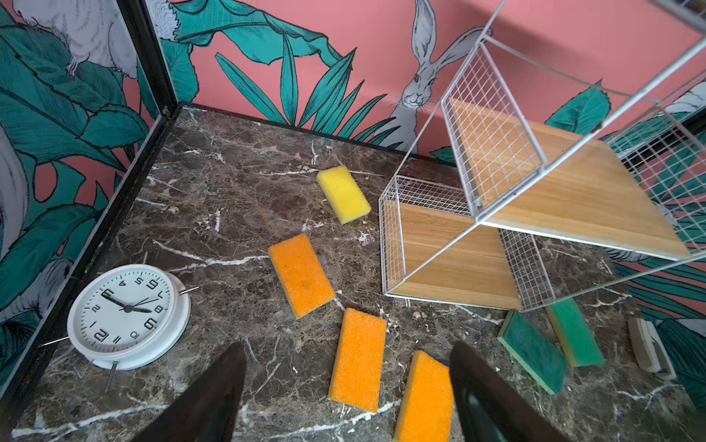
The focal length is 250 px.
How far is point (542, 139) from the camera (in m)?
0.355
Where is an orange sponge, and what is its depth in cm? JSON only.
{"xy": [354, 389], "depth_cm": 34.2}
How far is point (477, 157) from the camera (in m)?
0.289
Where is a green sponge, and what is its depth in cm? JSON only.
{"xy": [528, 346], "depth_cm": 45.1}
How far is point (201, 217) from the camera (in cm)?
42.4
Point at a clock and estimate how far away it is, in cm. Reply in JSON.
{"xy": [128, 315], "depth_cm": 29.6}
